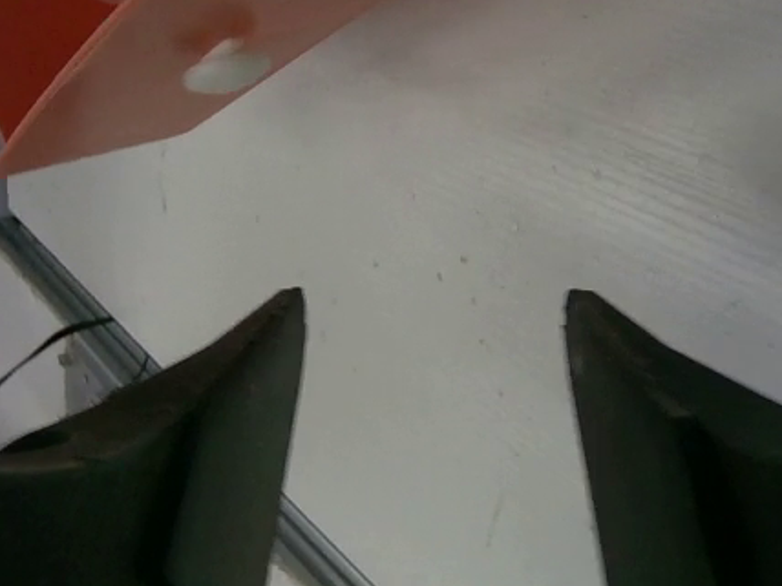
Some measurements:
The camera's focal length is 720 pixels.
### what's the side-to-side gap from the fingers to the small white knob located at (221,66)
In millimeters, please. No need to be exact.
49 millimeters to the left

### Project the fingertip-to-small white knob located at (221,66) vector onto the approach axis: how long is it, in millimeters? No need to be exact.
54 millimeters

